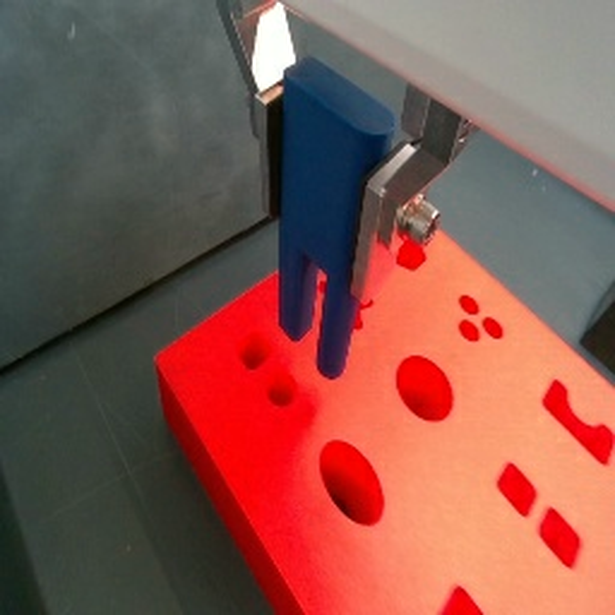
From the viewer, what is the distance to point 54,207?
0.250 meters

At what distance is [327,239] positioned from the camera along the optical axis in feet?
0.472

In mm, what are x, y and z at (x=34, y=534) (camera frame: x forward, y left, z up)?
(199, 142, -90)

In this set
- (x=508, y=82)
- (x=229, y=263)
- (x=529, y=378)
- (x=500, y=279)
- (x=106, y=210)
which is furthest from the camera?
(x=500, y=279)

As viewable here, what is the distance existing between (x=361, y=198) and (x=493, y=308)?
19.3cm

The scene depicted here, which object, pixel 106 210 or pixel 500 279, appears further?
pixel 500 279

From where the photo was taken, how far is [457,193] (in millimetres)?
448

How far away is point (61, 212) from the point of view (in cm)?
25.2

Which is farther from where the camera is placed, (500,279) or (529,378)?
(500,279)

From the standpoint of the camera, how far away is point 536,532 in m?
0.193

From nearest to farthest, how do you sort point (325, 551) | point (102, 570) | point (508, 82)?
point (508, 82) → point (325, 551) → point (102, 570)

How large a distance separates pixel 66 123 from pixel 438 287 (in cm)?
27.4

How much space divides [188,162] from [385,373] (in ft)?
0.656

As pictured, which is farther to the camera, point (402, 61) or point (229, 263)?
point (229, 263)

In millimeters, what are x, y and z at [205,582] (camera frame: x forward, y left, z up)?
(201, 51, -110)

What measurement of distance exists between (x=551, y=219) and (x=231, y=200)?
0.385 meters

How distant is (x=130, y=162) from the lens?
0.911ft

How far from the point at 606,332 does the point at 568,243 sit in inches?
5.21

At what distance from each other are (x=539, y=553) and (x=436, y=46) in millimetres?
196

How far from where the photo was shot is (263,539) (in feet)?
0.561

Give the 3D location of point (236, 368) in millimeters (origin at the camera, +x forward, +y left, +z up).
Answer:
(214, 36, -25)

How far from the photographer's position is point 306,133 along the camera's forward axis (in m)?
0.129

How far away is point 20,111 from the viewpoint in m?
0.237
